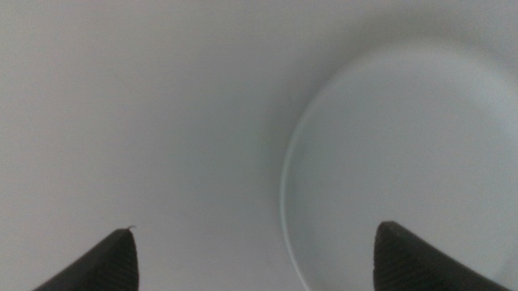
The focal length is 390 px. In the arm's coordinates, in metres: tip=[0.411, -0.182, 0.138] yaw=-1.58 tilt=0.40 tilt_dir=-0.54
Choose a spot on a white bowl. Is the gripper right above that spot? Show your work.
White bowl: pixel (415, 172)
Spot straight below the gripper: (209, 200)
Offset right in the picture ~ 0.136 m
Offset up in the picture ~ 0.013 m
Picture right, in the arm's axes = (cos(yaw), sin(yaw)) = (cos(-1.58), sin(-1.58)) = (-0.009, -1.000)
Picture up, in the arm's axes = (-sin(yaw), cos(yaw)) = (1.000, -0.009)
Move = offset right * picture right + offset up * picture up = 0.136 * (-0.009, -1.000) + 0.013 * (1.000, -0.009) = (0.012, -0.136) m
New position = tip + move = (0.411, -0.182) + (0.012, -0.136) = (0.423, -0.318) m
Distance to move = sqrt(0.012**2 + (-0.136)**2) = 0.137 m
Lined up (within 0.02 m)? 0.137 >= 0.02, so no
